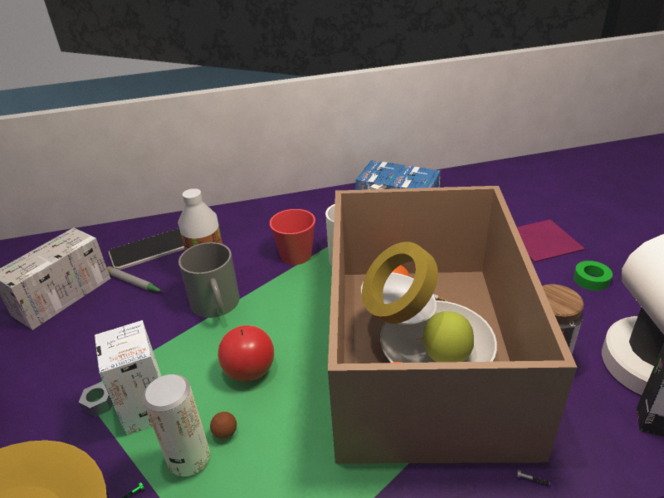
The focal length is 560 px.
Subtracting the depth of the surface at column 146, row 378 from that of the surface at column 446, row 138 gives fifty-five centimetres.
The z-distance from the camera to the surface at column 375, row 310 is seventy-five centimetres.
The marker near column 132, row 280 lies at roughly ninety-nine centimetres from the camera.
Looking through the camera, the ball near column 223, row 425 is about seventy-one centimetres away.
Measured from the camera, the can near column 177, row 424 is sixty-three centimetres away.
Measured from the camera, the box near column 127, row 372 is sixty-eight centimetres away.
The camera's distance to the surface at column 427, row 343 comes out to seventy-eight centimetres.
